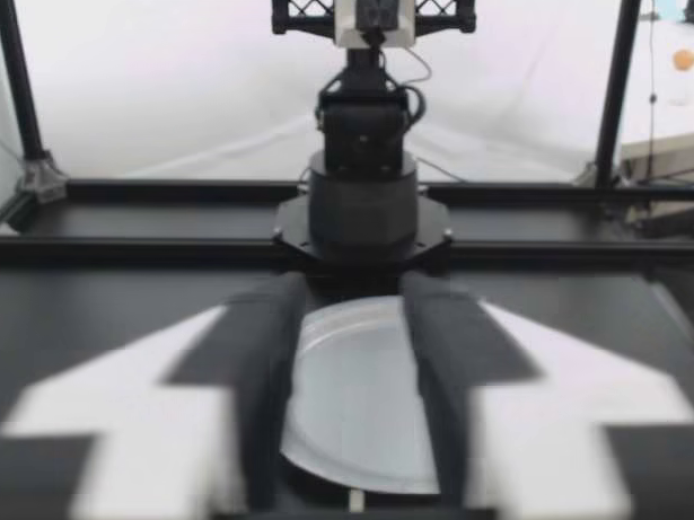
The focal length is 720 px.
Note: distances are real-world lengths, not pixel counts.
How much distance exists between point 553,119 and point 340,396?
1.903 ft

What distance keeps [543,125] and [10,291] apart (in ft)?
2.278

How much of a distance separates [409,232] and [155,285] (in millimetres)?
265

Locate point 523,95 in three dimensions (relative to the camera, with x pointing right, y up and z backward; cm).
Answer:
(24.0, 22.5, -97.5)

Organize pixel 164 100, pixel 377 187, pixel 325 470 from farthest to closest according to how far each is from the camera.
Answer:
pixel 164 100 > pixel 377 187 > pixel 325 470

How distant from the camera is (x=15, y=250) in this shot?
2.595ft

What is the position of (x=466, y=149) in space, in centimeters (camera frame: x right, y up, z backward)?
(17.0, 15.8, -102.2)

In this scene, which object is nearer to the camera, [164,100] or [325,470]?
[325,470]

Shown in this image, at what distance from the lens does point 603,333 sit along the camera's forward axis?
65.1 centimetres

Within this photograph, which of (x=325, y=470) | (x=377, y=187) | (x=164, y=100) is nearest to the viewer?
(x=325, y=470)

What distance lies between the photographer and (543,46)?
0.937 m

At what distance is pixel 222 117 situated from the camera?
1.004 metres

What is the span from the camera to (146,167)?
101.3 centimetres

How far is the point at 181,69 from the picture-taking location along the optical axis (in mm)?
970

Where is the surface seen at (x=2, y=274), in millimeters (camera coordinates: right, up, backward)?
(-359, -15, -759)

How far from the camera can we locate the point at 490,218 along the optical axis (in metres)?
0.865

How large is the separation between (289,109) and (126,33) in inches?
9.21

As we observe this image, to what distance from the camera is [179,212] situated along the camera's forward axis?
2.912 ft

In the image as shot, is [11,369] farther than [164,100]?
No

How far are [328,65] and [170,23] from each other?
21.7 centimetres

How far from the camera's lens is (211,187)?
922mm

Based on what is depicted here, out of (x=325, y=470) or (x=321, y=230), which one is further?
(x=321, y=230)

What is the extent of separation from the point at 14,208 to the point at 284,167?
0.354 m
